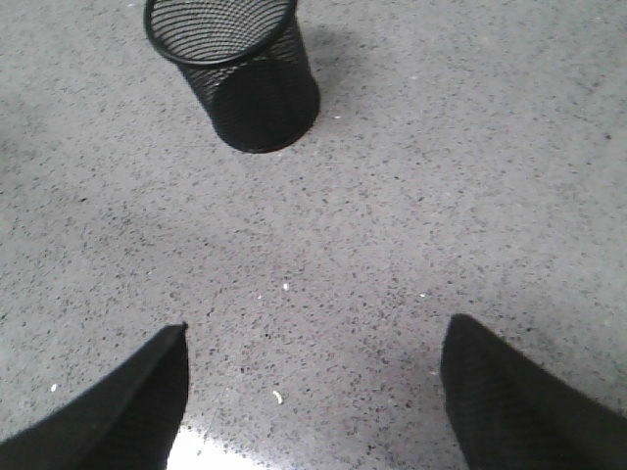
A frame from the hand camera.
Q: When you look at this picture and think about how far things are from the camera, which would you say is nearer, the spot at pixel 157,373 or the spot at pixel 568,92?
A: The spot at pixel 157,373.
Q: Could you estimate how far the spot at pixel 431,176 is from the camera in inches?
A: Around 12.3 inches.
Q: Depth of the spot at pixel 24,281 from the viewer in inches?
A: Around 13.0 inches.
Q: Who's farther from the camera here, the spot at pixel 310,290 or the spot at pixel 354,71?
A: The spot at pixel 354,71.
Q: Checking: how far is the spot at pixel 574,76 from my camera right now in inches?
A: Around 12.8 inches.
